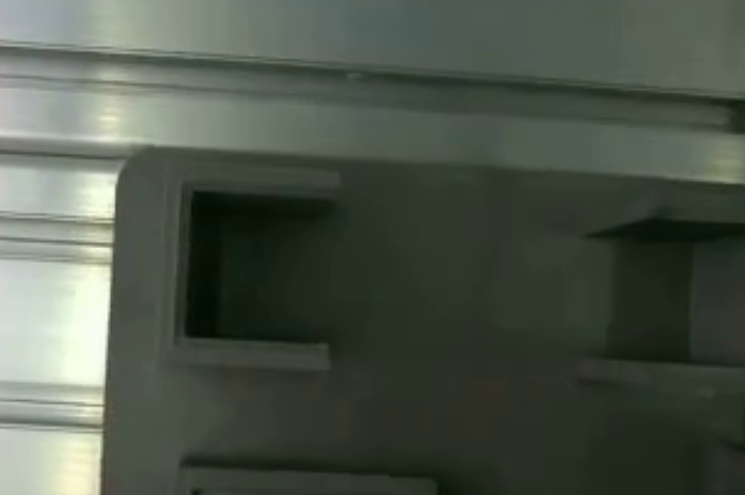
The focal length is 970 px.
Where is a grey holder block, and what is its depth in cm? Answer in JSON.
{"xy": [709, 297], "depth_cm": 21.5}
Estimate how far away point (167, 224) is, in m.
0.183
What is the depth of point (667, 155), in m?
0.229
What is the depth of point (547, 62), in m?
0.227
